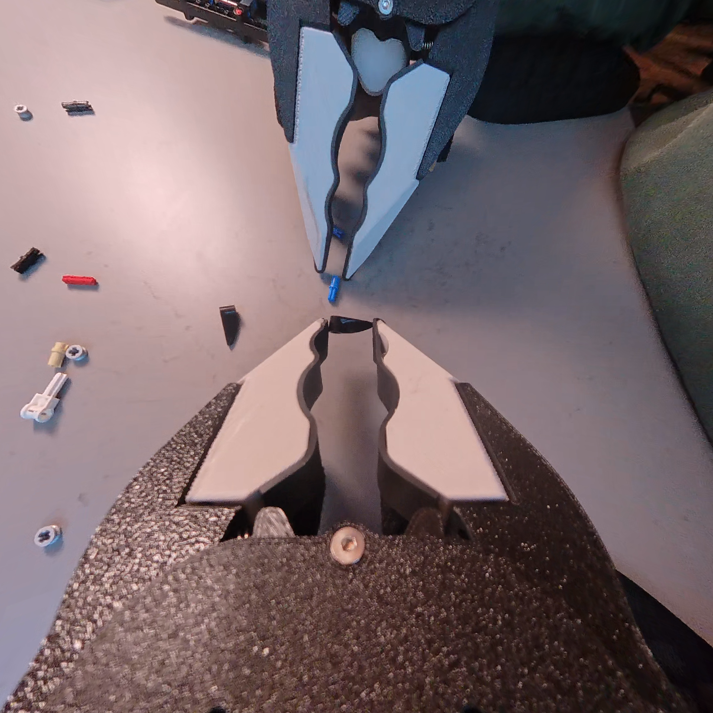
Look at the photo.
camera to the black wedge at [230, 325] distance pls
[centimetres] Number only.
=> 16.5
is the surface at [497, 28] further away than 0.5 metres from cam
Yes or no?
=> No
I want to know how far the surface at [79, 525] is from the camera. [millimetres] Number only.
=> 132
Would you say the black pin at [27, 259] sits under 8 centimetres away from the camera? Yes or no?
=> No
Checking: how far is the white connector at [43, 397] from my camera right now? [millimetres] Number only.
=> 142
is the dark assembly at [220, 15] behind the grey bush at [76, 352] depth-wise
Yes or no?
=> Yes
